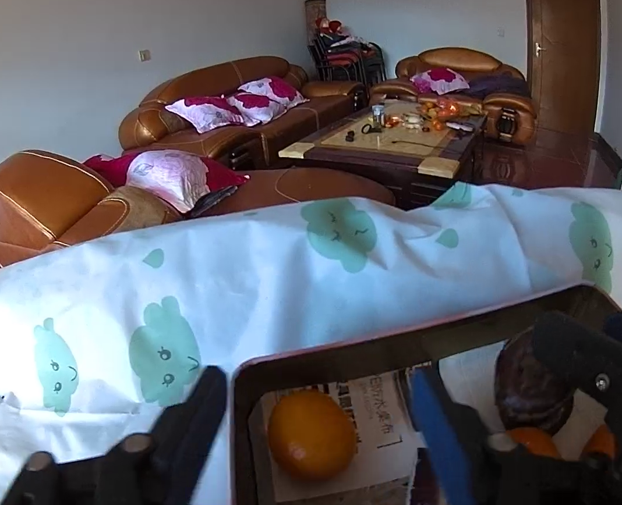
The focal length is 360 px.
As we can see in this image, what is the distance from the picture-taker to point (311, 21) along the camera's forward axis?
3.73m

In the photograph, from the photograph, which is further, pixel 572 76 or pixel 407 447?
pixel 572 76

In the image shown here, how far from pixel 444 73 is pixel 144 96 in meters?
2.65

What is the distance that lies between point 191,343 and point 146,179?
1093 mm

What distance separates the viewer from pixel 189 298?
190 mm

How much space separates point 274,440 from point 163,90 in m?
2.70

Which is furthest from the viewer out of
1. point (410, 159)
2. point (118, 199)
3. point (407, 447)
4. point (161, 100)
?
point (161, 100)

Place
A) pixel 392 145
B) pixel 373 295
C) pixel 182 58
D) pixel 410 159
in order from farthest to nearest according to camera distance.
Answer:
pixel 182 58, pixel 392 145, pixel 410 159, pixel 373 295

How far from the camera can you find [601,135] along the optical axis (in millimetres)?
2903

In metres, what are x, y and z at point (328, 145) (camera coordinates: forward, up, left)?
(1.555, 0.482, -0.075)

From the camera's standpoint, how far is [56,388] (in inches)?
7.18

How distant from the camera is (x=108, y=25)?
1.84 m

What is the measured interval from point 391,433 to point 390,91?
3418mm

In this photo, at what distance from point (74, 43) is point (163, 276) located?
2.54 m

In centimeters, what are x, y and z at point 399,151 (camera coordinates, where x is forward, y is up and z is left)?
(142.8, 42.9, -36.7)

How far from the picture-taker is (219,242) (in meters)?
0.20

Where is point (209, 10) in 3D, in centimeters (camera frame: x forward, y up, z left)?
(255.9, 218.8, 90.1)

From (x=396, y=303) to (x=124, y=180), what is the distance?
1258 mm

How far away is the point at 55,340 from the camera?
186 mm

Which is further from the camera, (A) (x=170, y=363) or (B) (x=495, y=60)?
(B) (x=495, y=60)

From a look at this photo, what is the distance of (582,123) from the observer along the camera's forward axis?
3.03 m

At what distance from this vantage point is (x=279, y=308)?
7.32 inches
